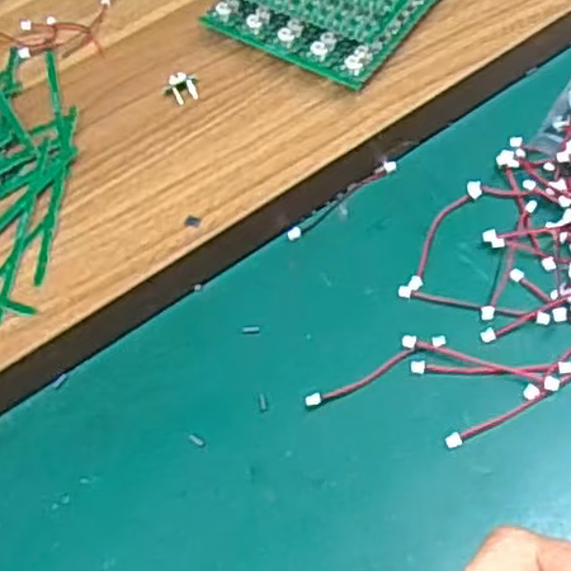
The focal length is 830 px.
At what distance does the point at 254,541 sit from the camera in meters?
0.293

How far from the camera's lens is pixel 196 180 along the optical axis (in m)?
0.340

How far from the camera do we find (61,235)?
0.335 metres

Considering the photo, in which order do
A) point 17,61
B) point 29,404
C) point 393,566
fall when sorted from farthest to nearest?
1. point 17,61
2. point 29,404
3. point 393,566

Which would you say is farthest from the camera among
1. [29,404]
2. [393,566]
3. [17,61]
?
[17,61]

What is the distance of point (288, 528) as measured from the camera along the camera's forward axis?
0.293 metres

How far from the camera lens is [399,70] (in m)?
0.356

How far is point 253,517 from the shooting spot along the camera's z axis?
0.297 m

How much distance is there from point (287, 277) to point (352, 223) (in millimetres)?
37

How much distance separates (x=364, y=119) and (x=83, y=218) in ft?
0.401

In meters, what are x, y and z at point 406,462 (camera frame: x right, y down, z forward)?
(0.043, 0.062, 0.297)

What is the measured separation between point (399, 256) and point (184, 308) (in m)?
0.090

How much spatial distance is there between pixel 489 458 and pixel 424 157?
0.136 m

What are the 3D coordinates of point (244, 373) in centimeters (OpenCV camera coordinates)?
(-1.5, 3.3, 32.2)

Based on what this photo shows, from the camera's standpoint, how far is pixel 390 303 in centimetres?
32.8

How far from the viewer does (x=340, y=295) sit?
0.334 m

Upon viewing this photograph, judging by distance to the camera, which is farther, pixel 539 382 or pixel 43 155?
pixel 43 155

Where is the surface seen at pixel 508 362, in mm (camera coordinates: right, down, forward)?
(83, 29, 310)

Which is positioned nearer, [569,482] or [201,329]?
[569,482]

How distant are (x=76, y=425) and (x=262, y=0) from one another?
0.644ft

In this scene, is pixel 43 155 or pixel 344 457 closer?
pixel 344 457

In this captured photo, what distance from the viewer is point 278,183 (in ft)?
1.100

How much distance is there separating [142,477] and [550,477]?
14.5cm
